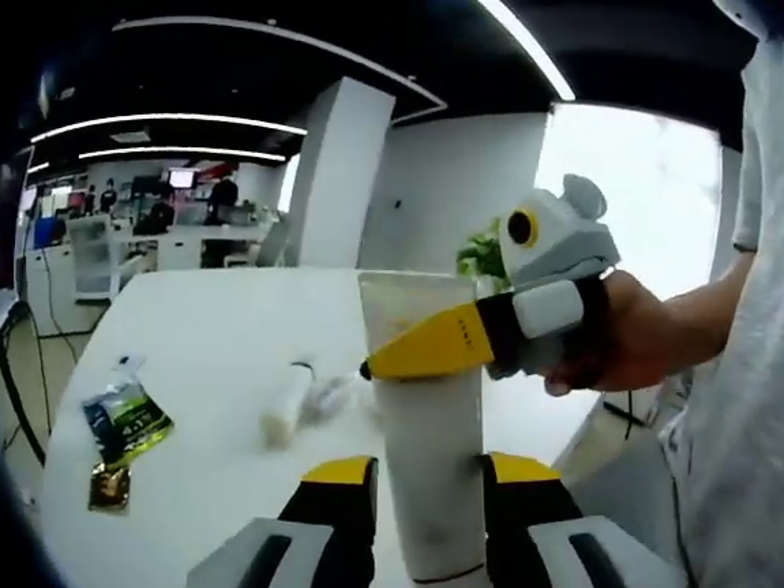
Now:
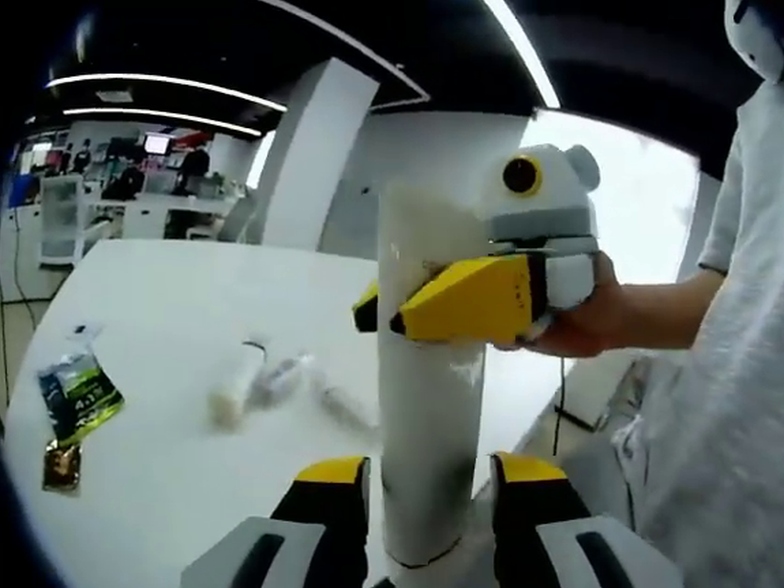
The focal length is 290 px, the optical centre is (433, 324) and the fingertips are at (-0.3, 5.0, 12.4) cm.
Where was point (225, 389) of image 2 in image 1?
[277, 410]
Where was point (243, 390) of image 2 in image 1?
[294, 411]
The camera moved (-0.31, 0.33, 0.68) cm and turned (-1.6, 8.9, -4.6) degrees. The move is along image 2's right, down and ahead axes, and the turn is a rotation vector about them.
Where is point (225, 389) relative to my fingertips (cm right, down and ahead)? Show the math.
Same point in image 1: (277, 410)
Lens distortion: too large to triangulate
Estimated depth ≈ 23.9 cm
Right of the camera ≈ -21.6 cm
Down from the camera ≈ 6.7 cm
Offset = (right, down, depth) - fingertips = (-21.6, 6.7, 23.9) - (-0.3, 5.0, 12.4) = (-21.3, 1.7, 11.5) cm
Would the fingertips close on that exact spot? no
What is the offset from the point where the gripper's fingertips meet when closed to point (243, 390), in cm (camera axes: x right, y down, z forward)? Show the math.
Same point in image 1: (294, 411)
Lens distortion: too large to triangulate
Estimated depth ≈ 26.5 cm
Right of the camera ≈ -21.0 cm
Down from the camera ≈ 7.3 cm
Offset = (right, down, depth) - fingertips = (-21.0, 7.3, 26.5) - (-0.3, 5.0, 12.4) = (-20.7, 2.3, 14.1) cm
Would the fingertips close on that exact spot? no
